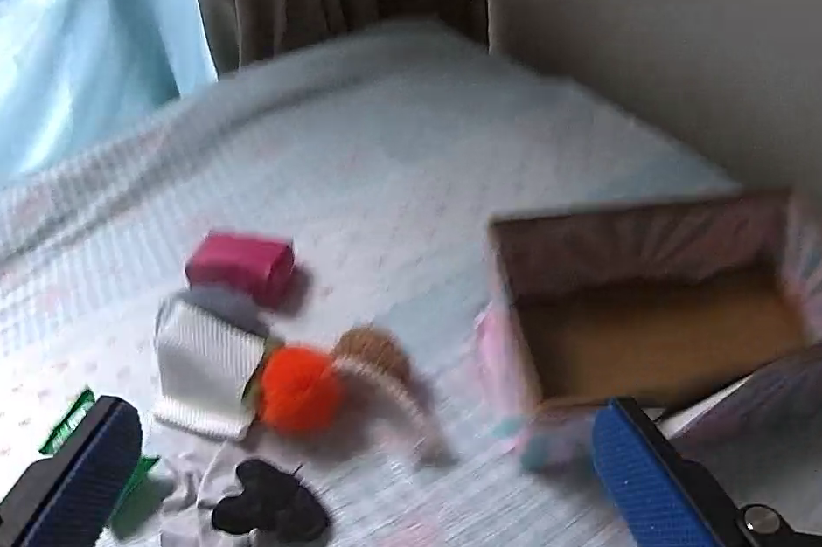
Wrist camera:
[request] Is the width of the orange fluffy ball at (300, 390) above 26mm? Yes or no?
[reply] Yes.
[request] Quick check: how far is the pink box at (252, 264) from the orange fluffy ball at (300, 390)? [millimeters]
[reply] Somewhere around 158mm.
